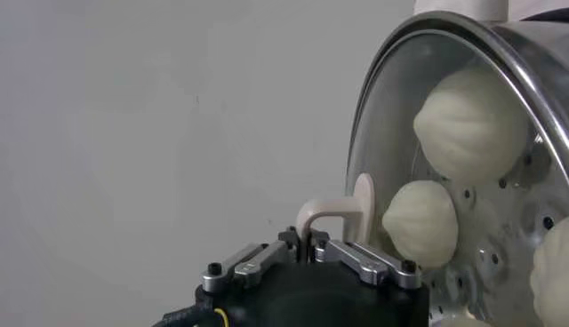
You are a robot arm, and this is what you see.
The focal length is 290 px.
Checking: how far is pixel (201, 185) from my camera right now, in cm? ~54.5 centimeters
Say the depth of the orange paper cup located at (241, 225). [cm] I'd need a view that shows the orange paper cup, and this one doesn't.
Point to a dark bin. I don't see a dark bin.
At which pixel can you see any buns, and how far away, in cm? (467, 120), 16.8 centimeters
